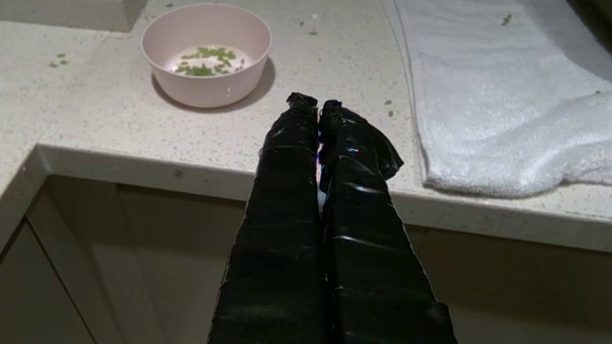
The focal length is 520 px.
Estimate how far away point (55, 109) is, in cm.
47.0
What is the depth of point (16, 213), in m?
0.42
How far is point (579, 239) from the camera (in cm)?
42.1
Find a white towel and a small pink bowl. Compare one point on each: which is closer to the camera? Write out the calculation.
White towel: at (543, 112), depth ≈ 46.7 cm
Small pink bowl: at (206, 23), depth ≈ 52.3 cm
Comparison: 46.7 < 52.3
Closer to the camera: white towel
